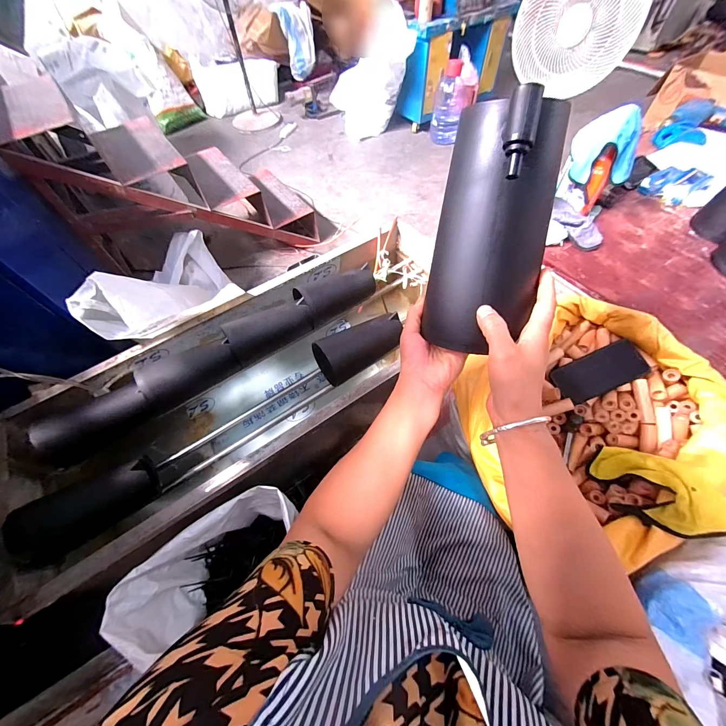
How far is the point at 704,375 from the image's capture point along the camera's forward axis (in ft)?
1.730

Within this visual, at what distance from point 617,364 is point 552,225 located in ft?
1.259

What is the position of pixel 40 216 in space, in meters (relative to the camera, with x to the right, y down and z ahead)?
(-1.084, -0.494, 1.037)

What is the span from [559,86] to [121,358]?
161.9 centimetres

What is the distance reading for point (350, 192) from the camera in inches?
84.63

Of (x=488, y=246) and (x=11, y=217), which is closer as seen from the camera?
(x=488, y=246)

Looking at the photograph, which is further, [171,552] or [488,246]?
[171,552]

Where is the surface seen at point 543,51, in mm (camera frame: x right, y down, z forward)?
(582, -1002, 993)

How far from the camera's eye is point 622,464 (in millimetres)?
513

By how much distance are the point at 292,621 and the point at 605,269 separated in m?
0.879

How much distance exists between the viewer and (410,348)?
0.374 m

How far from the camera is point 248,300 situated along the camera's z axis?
36.95 inches

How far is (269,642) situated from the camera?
21.4cm

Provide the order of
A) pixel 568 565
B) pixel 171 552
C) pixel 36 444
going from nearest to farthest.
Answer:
pixel 568 565 → pixel 171 552 → pixel 36 444

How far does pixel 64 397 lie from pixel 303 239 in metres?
1.368

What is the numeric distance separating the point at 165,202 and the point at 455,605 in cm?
163.4

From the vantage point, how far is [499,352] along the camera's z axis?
291 millimetres

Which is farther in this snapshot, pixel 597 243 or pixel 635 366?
pixel 597 243

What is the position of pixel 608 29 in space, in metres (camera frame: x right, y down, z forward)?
(0.721, -0.978, 0.906)

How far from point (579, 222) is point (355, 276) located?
58.8 cm

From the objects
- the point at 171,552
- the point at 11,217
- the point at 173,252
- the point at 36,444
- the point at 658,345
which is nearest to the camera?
the point at 658,345

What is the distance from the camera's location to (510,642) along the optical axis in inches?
17.23

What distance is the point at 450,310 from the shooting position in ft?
1.161
